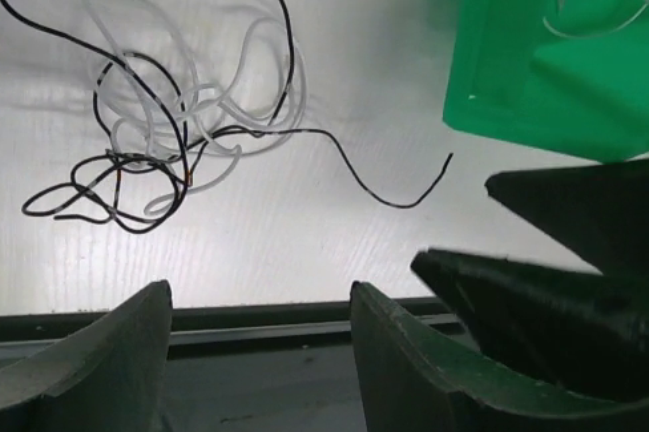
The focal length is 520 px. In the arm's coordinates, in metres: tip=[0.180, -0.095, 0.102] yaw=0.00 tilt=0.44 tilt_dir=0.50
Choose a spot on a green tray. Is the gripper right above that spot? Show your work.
Green tray: at (603, 97)
Where the gripper would land: (177, 144)
Error right in the image ≈ 0.170 m
Error up in the image ≈ 0.013 m
Image right, in the arm's axes = (cos(yaw), sin(yaw)) = (cos(0.00), sin(0.00)) = (1.000, 0.000)
Image up, in the arm's axes = (-sin(yaw), cos(yaw)) = (0.000, 1.000)
Move = error right × image right + error up × image up = 0.170 × (1.000, 0.000) + 0.013 × (0.000, 1.000) = (0.170, 0.013) m
Target = tip + move = (0.180, -0.095) + (0.170, 0.013) = (0.350, -0.082) m
Length of the move = √(0.170² + 0.013²) = 0.170 m
Lined up (within 0.02 m)? 0.170 ≥ 0.02, so no
